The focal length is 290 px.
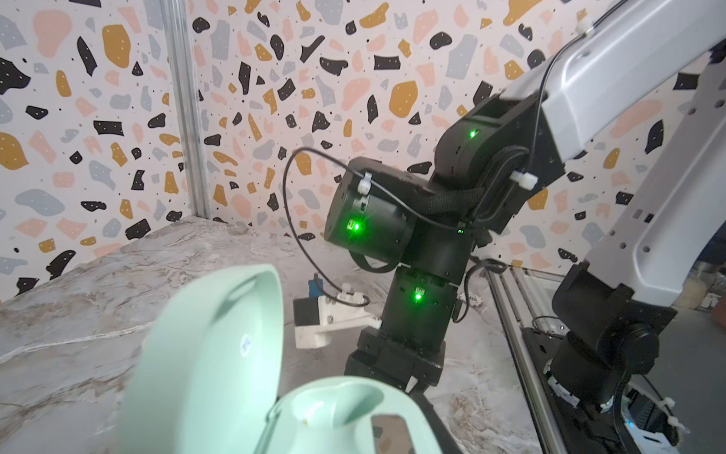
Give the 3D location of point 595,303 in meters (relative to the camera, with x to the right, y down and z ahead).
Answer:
(0.240, 0.075, 0.311)

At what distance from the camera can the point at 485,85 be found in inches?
22.81

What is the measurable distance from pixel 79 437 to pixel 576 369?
51.9 centimetres

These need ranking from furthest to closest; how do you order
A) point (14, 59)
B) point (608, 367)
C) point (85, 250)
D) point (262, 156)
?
point (262, 156) → point (85, 250) → point (14, 59) → point (608, 367)

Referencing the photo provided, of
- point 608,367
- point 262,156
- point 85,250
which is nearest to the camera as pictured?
point 608,367

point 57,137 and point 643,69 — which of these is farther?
point 57,137

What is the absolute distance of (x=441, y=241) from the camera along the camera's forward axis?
23.3 cm

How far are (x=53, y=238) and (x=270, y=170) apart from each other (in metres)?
0.411

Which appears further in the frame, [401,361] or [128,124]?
[128,124]

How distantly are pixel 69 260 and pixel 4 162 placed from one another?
168 millimetres

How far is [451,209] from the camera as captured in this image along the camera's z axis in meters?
0.224

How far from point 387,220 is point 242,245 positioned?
0.475m

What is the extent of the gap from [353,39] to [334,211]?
0.494m

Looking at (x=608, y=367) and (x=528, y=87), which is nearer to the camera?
(x=528, y=87)

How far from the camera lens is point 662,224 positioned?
10.95 inches

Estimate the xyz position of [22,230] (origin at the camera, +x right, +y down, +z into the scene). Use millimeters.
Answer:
(-518, 3, 409)

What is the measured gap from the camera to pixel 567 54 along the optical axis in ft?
0.716

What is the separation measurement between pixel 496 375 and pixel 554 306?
109 millimetres

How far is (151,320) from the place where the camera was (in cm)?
38.3

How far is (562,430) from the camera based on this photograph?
0.313 m

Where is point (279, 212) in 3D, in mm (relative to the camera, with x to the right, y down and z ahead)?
(-217, -31, 739)

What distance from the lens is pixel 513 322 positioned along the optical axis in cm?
47.8

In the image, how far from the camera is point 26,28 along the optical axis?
396 mm
